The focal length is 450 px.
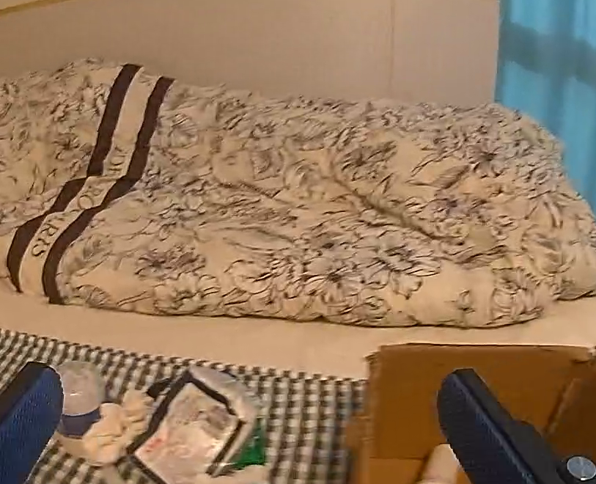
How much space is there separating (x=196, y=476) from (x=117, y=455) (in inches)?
3.17

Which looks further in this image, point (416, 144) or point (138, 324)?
point (416, 144)

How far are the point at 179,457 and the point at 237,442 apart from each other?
0.057 meters

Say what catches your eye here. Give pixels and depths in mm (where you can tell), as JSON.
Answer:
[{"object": "rumpled duvet", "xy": [253, 215], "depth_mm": 813}, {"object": "bed", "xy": [289, 343], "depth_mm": 616}, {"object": "cardboard box", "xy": [487, 369]}]

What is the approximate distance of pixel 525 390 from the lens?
370 mm

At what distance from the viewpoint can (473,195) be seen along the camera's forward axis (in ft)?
2.502

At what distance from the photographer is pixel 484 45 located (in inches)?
47.14

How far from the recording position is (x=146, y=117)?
3.271ft

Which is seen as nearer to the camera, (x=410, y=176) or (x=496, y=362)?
(x=496, y=362)

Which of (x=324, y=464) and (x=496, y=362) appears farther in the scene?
(x=324, y=464)

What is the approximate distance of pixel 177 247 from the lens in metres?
0.716

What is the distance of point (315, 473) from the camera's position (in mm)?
412

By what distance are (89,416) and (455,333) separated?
0.495 m

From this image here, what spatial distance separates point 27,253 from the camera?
69.6 cm

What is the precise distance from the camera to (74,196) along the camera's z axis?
840 mm

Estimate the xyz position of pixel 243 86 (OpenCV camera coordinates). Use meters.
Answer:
(-0.160, -0.470, 1.304)

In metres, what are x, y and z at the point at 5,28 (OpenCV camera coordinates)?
(-1.048, -0.787, 1.266)

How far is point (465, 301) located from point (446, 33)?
3.067 ft
